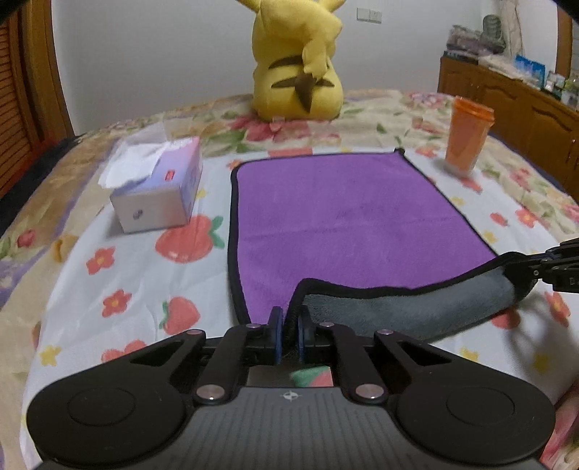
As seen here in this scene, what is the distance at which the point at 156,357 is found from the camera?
0.076 m

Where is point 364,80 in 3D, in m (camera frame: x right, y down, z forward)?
(0.470, -1.104, 1.448)

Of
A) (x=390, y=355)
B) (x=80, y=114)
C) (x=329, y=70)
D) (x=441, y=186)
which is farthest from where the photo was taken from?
(x=80, y=114)

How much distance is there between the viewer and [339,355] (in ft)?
0.259

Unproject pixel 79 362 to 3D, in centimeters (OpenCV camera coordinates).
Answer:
(-18.3, 9.6, 16.2)

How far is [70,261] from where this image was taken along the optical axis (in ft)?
0.817

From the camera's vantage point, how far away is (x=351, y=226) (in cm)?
28.4

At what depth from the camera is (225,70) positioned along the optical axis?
127.2cm

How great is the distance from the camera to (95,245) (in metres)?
0.273

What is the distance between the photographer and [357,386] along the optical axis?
0.061 m

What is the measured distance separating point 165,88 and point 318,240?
5.166 ft

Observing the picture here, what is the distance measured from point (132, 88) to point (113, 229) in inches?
58.63

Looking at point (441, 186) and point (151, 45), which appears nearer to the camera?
point (441, 186)

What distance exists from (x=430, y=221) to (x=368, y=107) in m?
0.593

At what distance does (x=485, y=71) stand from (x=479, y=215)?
149.8cm

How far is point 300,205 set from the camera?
1.028 feet

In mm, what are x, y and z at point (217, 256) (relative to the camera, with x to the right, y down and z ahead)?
(-73, 6, 258)

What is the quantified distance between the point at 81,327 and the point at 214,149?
429 mm

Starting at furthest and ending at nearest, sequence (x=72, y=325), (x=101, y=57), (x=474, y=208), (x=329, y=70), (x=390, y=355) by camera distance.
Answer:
(x=101, y=57)
(x=329, y=70)
(x=474, y=208)
(x=72, y=325)
(x=390, y=355)

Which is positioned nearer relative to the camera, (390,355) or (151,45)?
(390,355)

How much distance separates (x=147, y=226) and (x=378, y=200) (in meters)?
0.284

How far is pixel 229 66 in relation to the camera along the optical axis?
4.129 feet
